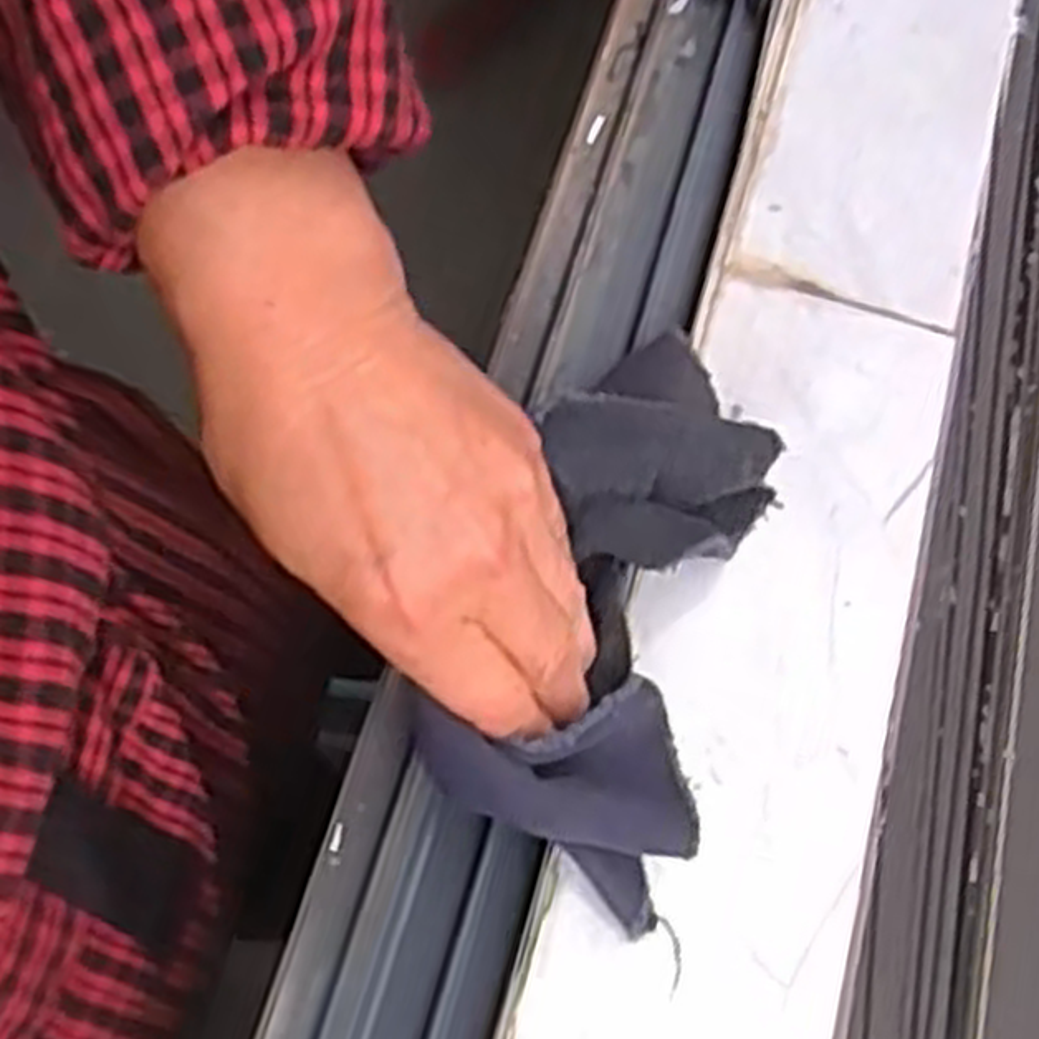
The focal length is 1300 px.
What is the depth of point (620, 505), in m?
0.380
